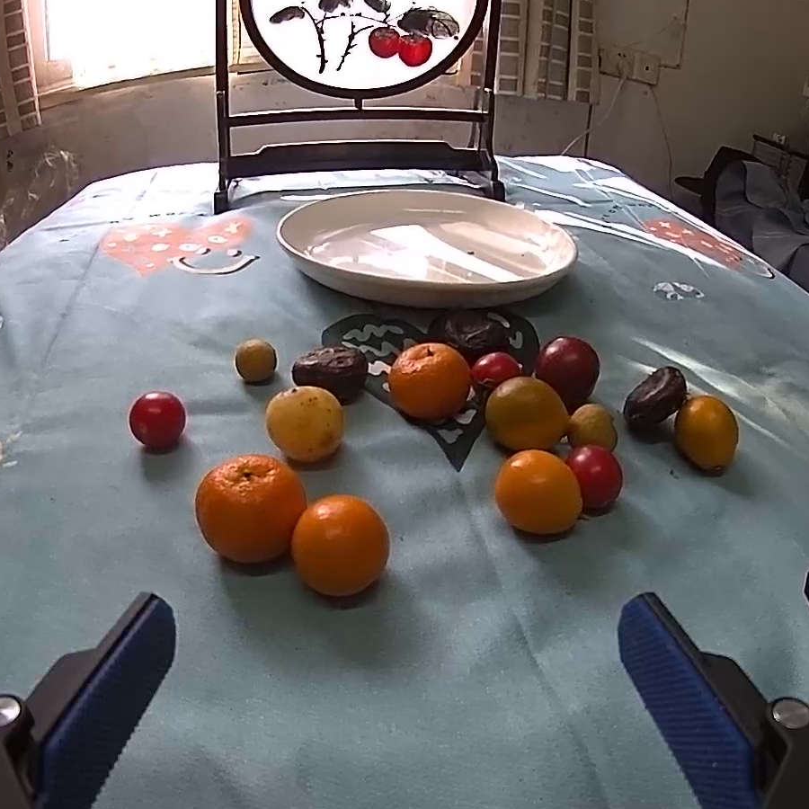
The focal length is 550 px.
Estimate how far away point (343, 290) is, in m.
0.387
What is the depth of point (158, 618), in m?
0.103
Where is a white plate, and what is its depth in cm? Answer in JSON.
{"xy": [406, 248], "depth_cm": 48.1}
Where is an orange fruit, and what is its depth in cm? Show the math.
Position in the image: (247, 499)
Edges: (227, 558), (267, 456)
Apparent span = √((267 − 227)² + (558 − 456)²) = 110 px
Physical span ≈ 4.4 cm
Distance = focal length × physical span / apparent span = 550 × 4.4 / 110 = 22.0 cm
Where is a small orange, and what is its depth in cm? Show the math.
Position in the image: (431, 382)
Edges: (387, 378), (471, 385)
Apparent span = √((471 − 387)² + (385 − 378)²) = 84 px
Physical span ≈ 4.5 cm
Distance = focal length × physical span / apparent span = 550 × 4.5 / 84 = 29.5 cm
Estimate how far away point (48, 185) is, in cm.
97.3
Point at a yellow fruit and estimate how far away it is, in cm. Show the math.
Position in the image: (302, 422)
Edges: (266, 427), (343, 421)
Apparent span = √((343 − 266)² + (427 − 421)²) = 77 px
Physical span ≈ 3.7 cm
Distance = focal length × physical span / apparent span = 550 × 3.7 / 77 = 26.4 cm
